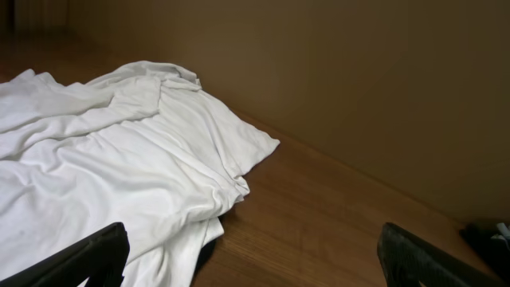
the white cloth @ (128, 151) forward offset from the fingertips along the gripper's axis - 20.5 cm
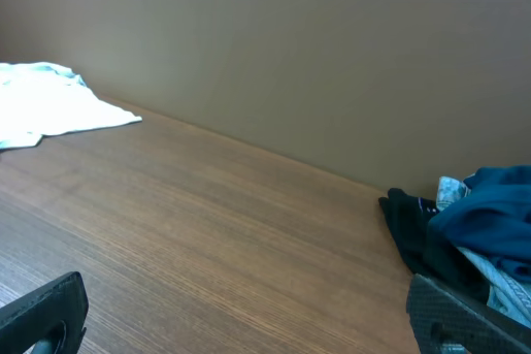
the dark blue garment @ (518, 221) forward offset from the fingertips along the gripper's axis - 21.6 cm
